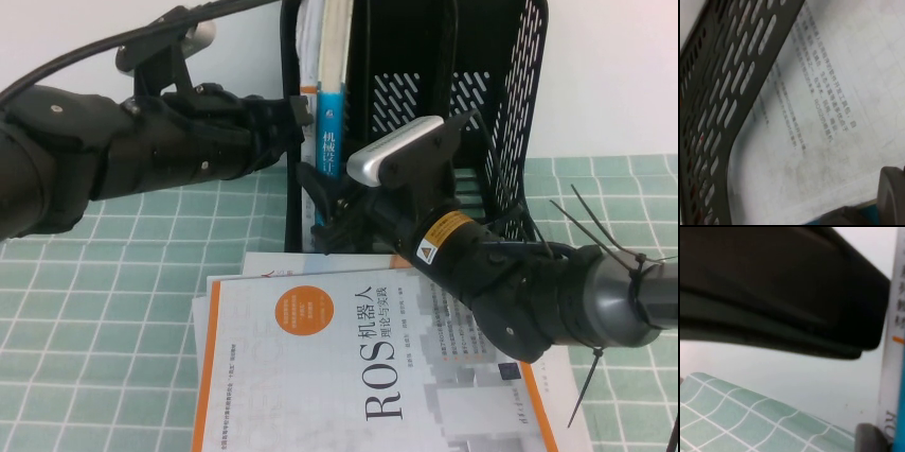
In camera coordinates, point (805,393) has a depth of 43.3 cm.
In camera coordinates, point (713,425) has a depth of 44.1 cm.
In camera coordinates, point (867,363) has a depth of 36.5 cm.
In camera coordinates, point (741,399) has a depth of 47.3 cm.
